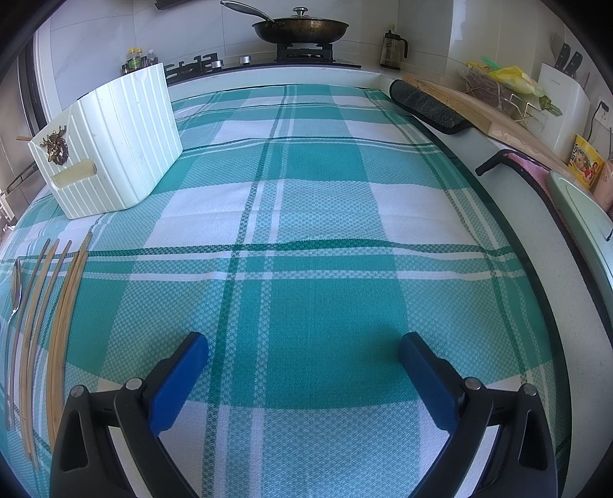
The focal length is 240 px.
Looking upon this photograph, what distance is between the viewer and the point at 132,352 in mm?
103

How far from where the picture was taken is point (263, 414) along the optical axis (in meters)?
0.090

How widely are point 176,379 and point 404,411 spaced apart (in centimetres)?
10.0

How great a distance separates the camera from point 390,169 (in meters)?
0.204

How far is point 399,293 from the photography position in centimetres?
12.6

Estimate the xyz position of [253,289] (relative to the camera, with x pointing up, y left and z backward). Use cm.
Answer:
(-1.4, 2.8, -13.0)

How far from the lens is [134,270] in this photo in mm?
137

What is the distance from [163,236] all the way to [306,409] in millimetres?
152

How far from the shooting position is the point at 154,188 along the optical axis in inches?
7.72

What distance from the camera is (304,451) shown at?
7.9 cm

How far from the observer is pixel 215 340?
111 millimetres

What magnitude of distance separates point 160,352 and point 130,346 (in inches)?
0.96

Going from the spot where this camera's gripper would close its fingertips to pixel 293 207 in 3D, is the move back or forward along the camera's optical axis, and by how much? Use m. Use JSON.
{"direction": "forward", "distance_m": 0.043}

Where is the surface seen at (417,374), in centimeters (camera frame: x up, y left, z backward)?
(-4.7, -4.9, -8.4)

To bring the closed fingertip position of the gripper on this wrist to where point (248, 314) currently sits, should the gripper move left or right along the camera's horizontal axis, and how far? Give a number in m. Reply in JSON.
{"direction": "left", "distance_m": 0.030}

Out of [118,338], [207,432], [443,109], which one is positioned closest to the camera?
[207,432]

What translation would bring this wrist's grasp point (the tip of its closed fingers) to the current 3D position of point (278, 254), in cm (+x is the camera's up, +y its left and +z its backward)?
(4.3, 1.6, -1.5)

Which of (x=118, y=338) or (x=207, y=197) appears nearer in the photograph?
(x=118, y=338)

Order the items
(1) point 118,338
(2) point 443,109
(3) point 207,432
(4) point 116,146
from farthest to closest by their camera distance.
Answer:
(2) point 443,109
(4) point 116,146
(1) point 118,338
(3) point 207,432

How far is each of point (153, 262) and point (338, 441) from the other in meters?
0.156

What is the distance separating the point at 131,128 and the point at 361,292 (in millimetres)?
229

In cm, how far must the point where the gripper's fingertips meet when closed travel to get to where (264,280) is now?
3.6

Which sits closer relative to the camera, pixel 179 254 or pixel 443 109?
pixel 179 254

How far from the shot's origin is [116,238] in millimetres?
157

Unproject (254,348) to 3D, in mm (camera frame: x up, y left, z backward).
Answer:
(-41, 24, -110)

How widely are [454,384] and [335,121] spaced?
1.099 ft

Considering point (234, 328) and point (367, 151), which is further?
point (367, 151)
